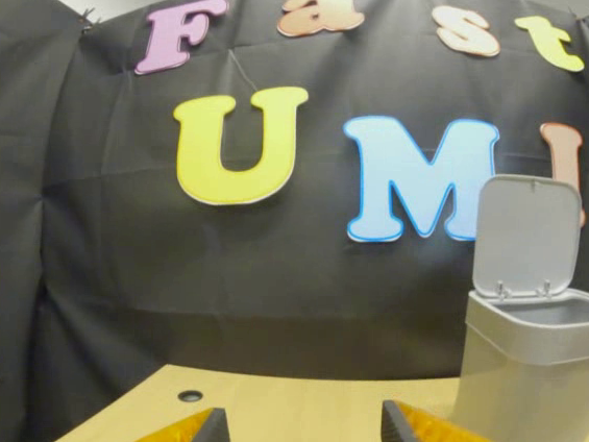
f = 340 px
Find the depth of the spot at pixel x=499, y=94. 30.5 in.
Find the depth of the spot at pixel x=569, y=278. 17.1 in.
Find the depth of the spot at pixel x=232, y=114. 32.0 in.
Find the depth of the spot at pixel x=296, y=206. 30.8 in.
